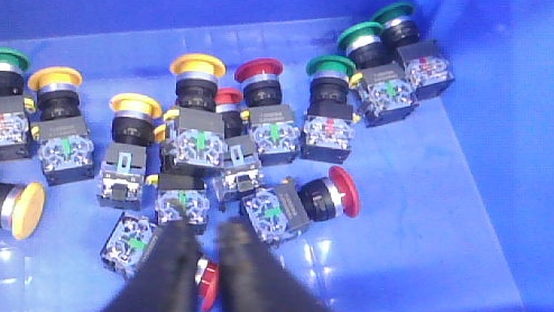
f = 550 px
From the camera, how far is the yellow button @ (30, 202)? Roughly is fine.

around 35 centimeters

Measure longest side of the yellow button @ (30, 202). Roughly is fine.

around 4 centimeters

